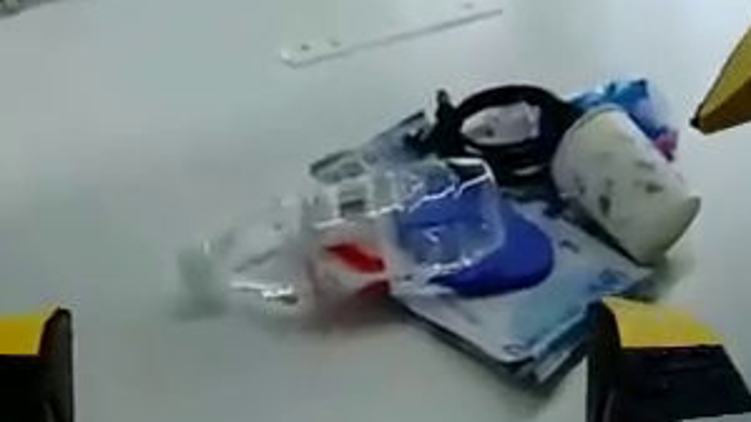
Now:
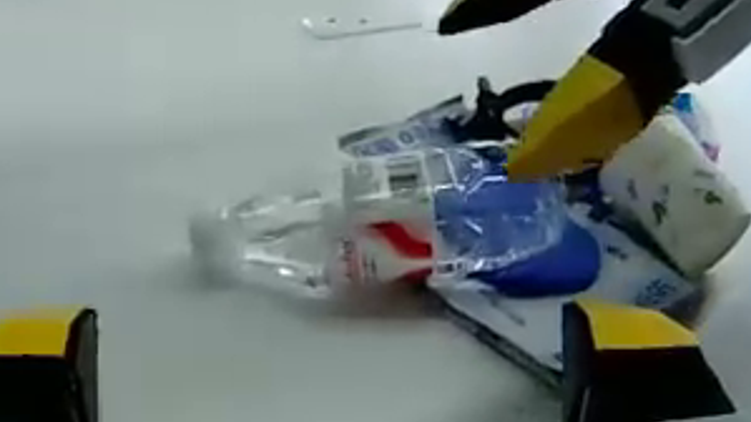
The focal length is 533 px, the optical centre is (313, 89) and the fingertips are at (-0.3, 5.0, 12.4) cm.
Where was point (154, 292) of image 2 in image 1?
[153, 321]
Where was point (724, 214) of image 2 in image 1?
[667, 201]
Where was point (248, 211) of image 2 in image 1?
[230, 242]
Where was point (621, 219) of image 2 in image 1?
[575, 214]
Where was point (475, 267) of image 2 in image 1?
[433, 273]
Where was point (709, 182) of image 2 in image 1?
[650, 171]
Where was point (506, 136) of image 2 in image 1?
[464, 147]
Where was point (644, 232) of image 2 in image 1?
[596, 224]
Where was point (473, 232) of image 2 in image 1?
[429, 242]
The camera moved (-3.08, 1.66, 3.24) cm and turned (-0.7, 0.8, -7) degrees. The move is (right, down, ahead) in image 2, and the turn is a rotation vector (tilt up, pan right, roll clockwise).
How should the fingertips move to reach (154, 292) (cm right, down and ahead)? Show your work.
Match in image 1: (153, 321)
Lens distortion: too large to triangulate
Estimated depth ≈ 24.1 cm
Right of the camera ≈ -7.8 cm
Down from the camera ≈ 10.0 cm
From the fingertips = (right, down, depth) − fingertips = (-7.8, 10.0, 24.1) − (-0.3, 5.0, 12.4) = (-7.5, 5.0, 11.7) cm
Would closing now pinch that exact spot? no
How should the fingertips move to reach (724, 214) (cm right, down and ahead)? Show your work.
Match in image 1: (667, 201)
Lens distortion: too large to triangulate
Estimated depth ≈ 20.6 cm
Right of the camera ≈ 20.9 cm
Down from the camera ≈ 6.4 cm
From the fingertips = (right, down, depth) − fingertips = (20.9, 6.4, 20.6) − (-0.3, 5.0, 12.4) = (21.2, 1.4, 8.2) cm
Would closing now pinch that exact spot? no
